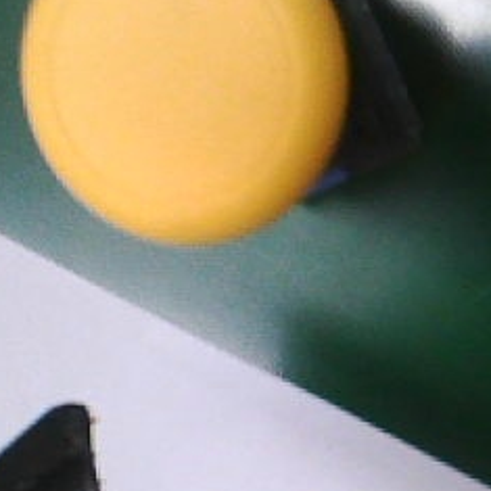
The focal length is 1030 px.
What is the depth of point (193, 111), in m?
0.118
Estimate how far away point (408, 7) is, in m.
0.181
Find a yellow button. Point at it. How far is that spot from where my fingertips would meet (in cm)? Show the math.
Where the fingertips would meet: pixel (393, 480), depth ~ 11.7 cm
Yellow button: pixel (186, 84), depth ~ 11.8 cm
Ahead = object depth - fingertip depth = 11.8 - 11.7 = 0.1 cm
Right of the fingertips ~ -2.4 cm
Down from the fingertips ~ -4.5 cm
Total distance = sqrt(ahead**2 + right**2 + down**2) = sqrt(0.1**2 + (-2.4)**2 + (-4.5)**2) = 5.1 cm
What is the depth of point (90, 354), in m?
0.255
